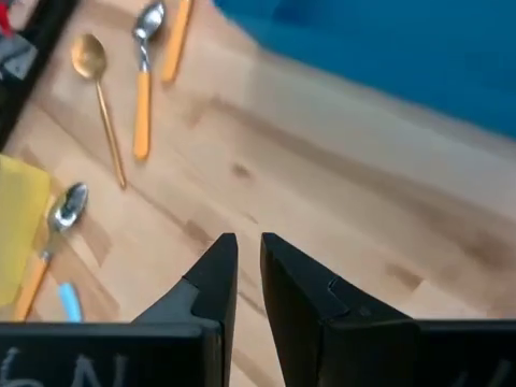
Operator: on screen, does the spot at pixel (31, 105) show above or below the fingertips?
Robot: The spot at pixel (31, 105) appears above the fingertips in the photo.
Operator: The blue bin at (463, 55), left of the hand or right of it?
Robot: Pretty sure it's right.
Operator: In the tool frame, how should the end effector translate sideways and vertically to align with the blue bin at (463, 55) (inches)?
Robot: Shift 5.9in to the right and 2.3in up.
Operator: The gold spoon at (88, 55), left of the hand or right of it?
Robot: Pretty sure it's left.
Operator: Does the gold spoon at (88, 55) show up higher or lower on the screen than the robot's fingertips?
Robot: The gold spoon at (88, 55) is higher in the 2D image.
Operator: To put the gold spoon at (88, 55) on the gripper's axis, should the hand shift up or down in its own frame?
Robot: Move the gripper up.
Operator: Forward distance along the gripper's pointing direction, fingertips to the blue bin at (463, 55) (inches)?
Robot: Roughly 5.9in.
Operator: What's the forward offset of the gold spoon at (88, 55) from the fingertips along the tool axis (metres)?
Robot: Close to 0.355m.
